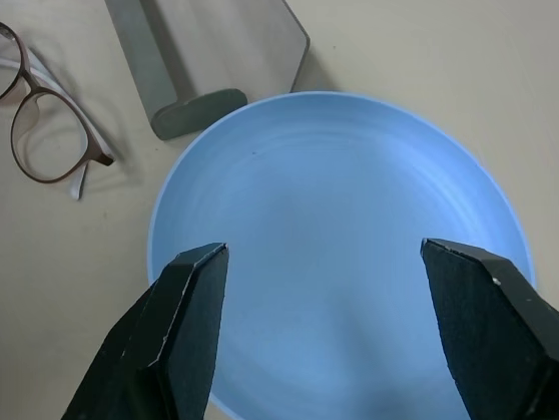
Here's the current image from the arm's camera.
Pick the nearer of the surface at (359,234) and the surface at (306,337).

The surface at (306,337).

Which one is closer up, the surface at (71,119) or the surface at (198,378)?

The surface at (198,378).

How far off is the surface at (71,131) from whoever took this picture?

8.1 inches.

